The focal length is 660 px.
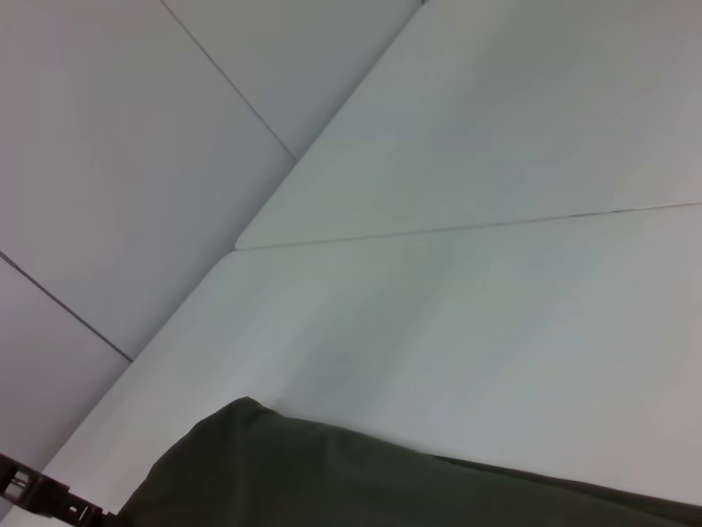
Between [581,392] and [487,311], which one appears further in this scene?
[487,311]

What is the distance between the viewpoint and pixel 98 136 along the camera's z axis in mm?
854

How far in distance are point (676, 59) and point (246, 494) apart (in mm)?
499

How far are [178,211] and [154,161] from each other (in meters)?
0.074

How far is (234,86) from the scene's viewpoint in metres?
0.968

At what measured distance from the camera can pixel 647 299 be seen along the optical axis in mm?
407

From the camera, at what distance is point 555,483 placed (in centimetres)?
34.4

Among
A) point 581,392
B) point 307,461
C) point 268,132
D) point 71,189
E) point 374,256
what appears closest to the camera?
point 581,392

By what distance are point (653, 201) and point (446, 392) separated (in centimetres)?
19.5

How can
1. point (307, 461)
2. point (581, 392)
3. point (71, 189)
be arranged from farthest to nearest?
point (71, 189) > point (307, 461) > point (581, 392)

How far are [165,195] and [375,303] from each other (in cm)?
44.1

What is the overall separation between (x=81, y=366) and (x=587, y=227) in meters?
0.654

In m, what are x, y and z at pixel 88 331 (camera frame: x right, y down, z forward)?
(-0.345, 0.083, 0.859)

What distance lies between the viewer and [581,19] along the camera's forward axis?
2.462ft

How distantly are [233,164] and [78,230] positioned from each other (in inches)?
9.40

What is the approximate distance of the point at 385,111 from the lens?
0.942 meters

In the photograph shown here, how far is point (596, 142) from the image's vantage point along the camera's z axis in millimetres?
561

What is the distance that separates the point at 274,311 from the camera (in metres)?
0.716

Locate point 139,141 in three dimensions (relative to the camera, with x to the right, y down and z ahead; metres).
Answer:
(-0.288, -0.166, 0.886)

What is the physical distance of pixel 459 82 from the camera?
0.846 metres

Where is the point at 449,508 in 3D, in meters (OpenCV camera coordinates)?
(0.050, 0.133, 0.368)

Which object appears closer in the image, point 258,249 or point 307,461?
point 307,461

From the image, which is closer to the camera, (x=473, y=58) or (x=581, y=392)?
(x=581, y=392)
